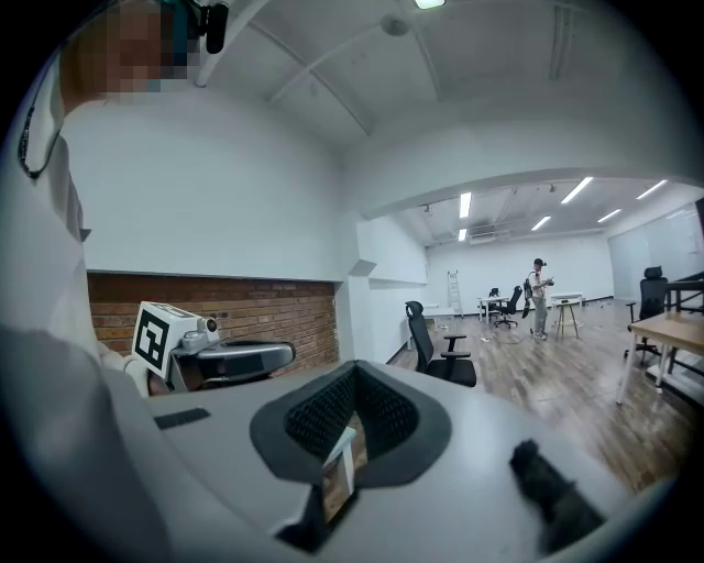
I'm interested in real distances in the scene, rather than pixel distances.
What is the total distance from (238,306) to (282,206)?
0.805 metres

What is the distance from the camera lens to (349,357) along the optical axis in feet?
5.526

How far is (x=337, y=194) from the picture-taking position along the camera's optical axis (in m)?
1.805

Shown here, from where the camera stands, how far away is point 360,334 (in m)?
1.779

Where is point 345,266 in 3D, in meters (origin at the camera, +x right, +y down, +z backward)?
(-0.095, -0.134, -1.720)

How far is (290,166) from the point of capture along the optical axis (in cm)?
125.4

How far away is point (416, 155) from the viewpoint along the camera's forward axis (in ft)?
4.693

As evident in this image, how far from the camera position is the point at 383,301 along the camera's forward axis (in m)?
2.887

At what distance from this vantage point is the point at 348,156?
6.139ft

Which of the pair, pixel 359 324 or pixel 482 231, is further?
pixel 482 231

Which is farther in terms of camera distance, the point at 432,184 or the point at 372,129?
the point at 372,129

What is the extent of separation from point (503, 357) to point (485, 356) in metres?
0.317

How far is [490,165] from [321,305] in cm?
208.1

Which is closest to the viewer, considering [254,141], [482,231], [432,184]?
[254,141]

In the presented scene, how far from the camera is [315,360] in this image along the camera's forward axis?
1.458 metres

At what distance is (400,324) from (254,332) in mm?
3160

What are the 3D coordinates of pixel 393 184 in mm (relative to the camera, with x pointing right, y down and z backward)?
(395, -990, -1568)

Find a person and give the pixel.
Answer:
(538, 289)
